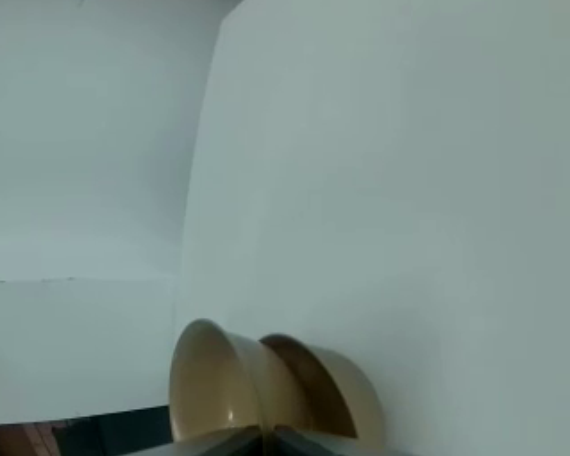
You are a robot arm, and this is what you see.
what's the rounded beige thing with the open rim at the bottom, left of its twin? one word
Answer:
bowl
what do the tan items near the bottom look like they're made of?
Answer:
They look like smooth, glossy plastic or ceramic.
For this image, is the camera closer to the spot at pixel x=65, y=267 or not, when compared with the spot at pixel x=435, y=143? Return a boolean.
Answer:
False
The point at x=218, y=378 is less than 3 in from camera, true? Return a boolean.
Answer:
False
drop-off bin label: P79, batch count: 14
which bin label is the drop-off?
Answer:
P79
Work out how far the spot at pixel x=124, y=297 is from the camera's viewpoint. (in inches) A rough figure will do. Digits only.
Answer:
18
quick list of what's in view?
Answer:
two bowls, white surface, dark gripper tips
